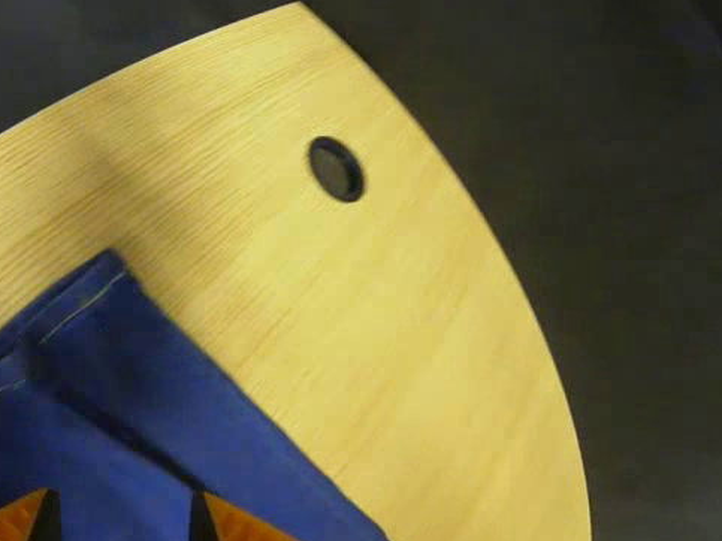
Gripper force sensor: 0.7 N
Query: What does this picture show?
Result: A folded blue cloth lies on a pale wooden surface with a curved edge and a dark round hole, seen from above with the gripper's orange tips at the bottom.
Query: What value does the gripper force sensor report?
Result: 0.7 N
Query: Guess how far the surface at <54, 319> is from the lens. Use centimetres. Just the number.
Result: 20.6
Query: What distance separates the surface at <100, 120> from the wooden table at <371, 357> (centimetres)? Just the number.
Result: 27.6
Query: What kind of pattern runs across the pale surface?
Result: Wood grain lines
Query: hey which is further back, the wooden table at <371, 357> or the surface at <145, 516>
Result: wooden table at <371, 357>
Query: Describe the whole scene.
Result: A light wooden surface with curved edges and a dark oval opening near its corner fills much of the view, against a dark background. A folded blue cloth with a stitched hem lies on it at the lower left. Two orange and black gripper tips poke in at the bottom edge.
